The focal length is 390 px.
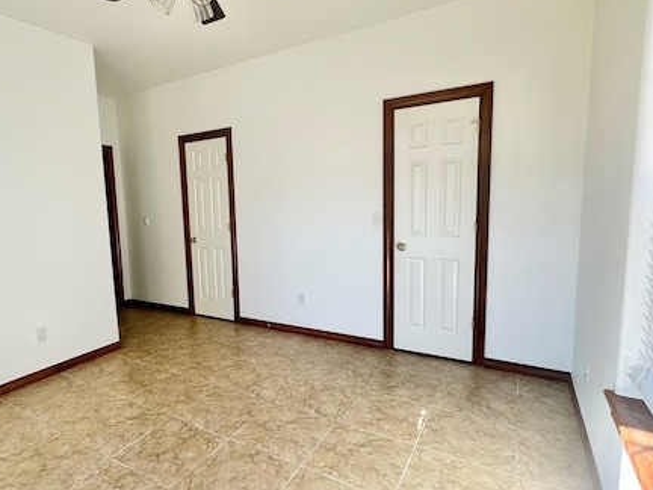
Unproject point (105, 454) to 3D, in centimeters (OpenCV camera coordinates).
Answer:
(-118, 111, 186)

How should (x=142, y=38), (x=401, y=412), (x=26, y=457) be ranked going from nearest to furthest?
(x=26, y=457), (x=401, y=412), (x=142, y=38)

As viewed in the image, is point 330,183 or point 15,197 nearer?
point 15,197

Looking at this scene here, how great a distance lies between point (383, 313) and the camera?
3.34 m

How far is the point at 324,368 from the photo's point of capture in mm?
2995

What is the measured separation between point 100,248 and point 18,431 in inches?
60.7

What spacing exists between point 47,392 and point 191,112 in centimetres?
291

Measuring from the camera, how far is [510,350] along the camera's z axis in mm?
2988

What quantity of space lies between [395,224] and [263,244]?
1.31 metres

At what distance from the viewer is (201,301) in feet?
14.0

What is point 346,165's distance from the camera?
333 cm

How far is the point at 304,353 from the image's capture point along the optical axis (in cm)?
328

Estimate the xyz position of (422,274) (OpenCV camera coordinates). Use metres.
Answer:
(0.71, 0.23, 3.18)

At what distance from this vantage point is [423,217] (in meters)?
3.12

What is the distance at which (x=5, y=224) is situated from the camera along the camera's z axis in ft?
7.87

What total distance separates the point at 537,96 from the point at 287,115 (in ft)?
6.11

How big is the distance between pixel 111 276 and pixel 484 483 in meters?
3.07

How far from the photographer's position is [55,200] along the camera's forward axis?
2725 mm

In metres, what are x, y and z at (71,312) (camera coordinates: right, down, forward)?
(-2.10, 0.55, 2.86)

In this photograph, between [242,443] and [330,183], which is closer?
[242,443]

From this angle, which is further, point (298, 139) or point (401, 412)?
point (298, 139)

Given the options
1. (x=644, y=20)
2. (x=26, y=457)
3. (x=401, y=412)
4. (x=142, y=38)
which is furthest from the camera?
(x=142, y=38)

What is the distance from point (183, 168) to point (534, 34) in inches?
127
